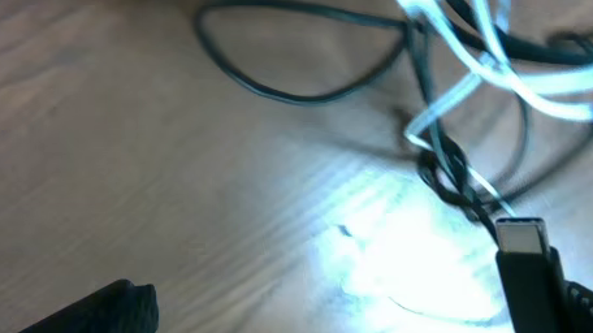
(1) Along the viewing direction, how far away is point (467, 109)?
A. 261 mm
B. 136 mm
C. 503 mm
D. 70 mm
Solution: A
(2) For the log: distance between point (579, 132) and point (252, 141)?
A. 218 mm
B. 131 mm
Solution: A
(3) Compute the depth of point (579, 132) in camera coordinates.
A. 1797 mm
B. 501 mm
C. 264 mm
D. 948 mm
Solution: C
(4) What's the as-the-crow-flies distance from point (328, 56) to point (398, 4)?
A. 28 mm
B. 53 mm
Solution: B
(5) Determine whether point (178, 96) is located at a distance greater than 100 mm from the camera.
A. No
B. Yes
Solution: B
